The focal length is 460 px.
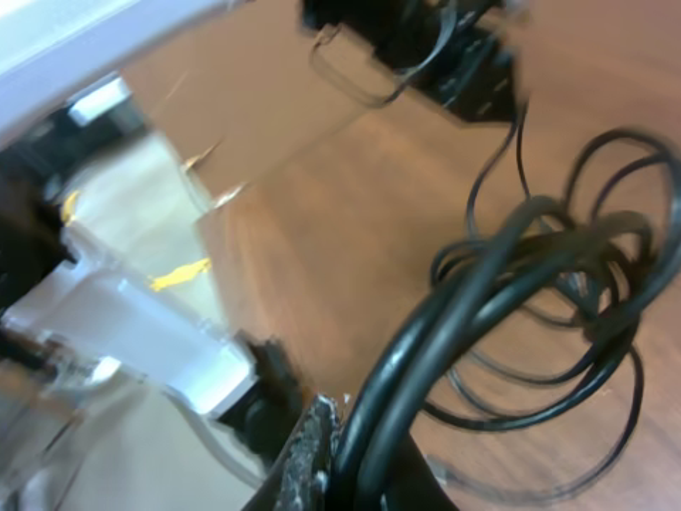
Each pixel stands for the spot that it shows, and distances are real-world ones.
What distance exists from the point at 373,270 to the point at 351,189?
0.665ft

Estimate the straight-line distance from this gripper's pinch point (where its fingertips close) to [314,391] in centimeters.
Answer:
50.9

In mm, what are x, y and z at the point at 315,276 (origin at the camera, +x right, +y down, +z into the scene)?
(-36, 32, 715)

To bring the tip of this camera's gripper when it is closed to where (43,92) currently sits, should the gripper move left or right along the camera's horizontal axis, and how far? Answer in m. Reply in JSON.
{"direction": "left", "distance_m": 0.152}

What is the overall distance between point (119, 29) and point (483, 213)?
1.746 feet

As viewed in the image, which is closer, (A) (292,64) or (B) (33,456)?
(A) (292,64)

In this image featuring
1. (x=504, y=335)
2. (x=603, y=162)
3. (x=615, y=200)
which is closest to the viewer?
(x=504, y=335)

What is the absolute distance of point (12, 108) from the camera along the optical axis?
9.09 inches

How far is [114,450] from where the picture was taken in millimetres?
1837

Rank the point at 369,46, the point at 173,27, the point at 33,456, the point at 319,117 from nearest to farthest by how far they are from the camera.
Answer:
1. the point at 173,27
2. the point at 369,46
3. the point at 319,117
4. the point at 33,456

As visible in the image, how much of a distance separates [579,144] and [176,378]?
2.073 ft

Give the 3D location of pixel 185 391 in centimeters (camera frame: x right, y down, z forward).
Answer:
(-12.9, 11.4, 39.3)

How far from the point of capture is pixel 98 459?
184.3 cm

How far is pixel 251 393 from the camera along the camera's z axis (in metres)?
0.43

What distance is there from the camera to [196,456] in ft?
5.49

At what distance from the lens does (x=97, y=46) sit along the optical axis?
0.773ft

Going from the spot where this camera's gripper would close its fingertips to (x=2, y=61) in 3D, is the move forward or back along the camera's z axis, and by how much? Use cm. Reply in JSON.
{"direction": "forward", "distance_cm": 12.5}

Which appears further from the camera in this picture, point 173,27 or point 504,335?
point 504,335

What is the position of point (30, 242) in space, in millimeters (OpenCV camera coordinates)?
(-167, -7, 257)

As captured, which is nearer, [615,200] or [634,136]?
[615,200]

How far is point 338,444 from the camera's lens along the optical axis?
73 mm

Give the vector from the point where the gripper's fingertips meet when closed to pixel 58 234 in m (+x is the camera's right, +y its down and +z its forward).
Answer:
(-0.176, -0.047, 0.193)

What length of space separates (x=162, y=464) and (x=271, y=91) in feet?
4.78

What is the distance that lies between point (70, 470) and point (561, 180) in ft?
6.79

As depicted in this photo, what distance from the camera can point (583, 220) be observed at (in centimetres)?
58.2

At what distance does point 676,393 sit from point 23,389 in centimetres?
225.1

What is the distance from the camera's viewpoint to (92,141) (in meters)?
3.48
